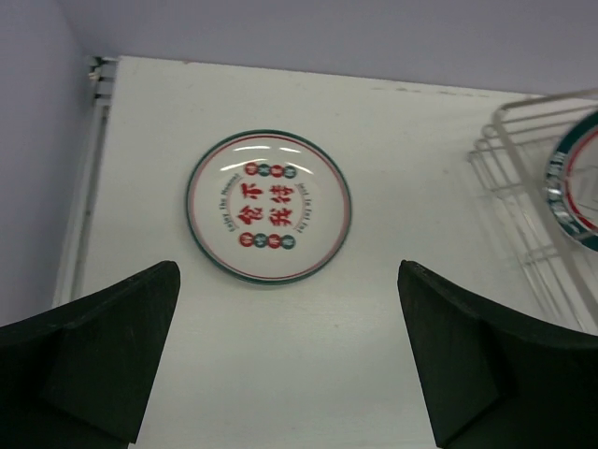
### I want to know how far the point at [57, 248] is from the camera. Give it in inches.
16.6

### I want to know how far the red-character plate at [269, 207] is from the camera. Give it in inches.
17.7

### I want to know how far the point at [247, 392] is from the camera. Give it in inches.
15.1

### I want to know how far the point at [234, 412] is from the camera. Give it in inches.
14.8

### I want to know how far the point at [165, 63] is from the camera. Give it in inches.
20.0

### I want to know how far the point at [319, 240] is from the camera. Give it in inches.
17.5

